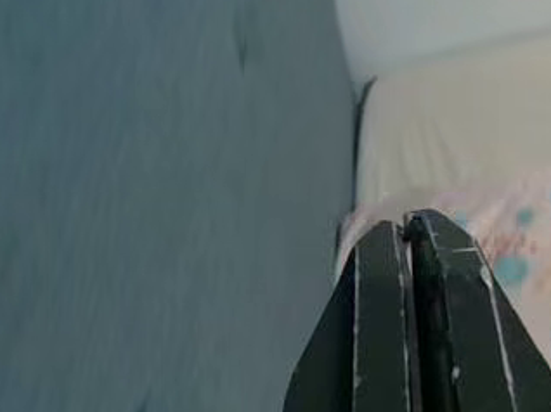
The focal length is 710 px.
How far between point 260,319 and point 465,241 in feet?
0.796

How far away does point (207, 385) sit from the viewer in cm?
25.2

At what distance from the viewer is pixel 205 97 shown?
0.960ft

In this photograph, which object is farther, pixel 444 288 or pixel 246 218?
pixel 246 218

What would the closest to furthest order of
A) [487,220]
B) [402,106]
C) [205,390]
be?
[205,390], [487,220], [402,106]

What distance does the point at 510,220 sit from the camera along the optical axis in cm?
49.1

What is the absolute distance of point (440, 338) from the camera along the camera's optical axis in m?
0.074

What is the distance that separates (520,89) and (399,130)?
0.492 ft

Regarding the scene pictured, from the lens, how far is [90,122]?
195 millimetres

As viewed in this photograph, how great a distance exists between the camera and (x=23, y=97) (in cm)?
16.5

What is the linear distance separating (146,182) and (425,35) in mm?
706

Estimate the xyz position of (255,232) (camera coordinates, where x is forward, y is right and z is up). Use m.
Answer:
(0.339, -0.009, -0.012)

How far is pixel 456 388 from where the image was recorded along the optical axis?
0.221 ft

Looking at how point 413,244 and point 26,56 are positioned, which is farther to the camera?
point 26,56

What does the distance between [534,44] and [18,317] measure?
0.816 metres

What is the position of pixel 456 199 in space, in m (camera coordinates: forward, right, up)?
(0.540, 0.141, 0.005)

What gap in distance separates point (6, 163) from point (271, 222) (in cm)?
21.7

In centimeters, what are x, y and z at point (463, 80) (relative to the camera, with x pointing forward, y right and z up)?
(83.0, 22.7, 15.2)

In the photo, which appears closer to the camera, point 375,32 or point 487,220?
point 487,220

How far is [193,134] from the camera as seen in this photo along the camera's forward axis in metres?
0.273

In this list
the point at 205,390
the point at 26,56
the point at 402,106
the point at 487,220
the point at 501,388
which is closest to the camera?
the point at 501,388

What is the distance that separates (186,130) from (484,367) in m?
0.207

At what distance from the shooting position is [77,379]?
17.4cm
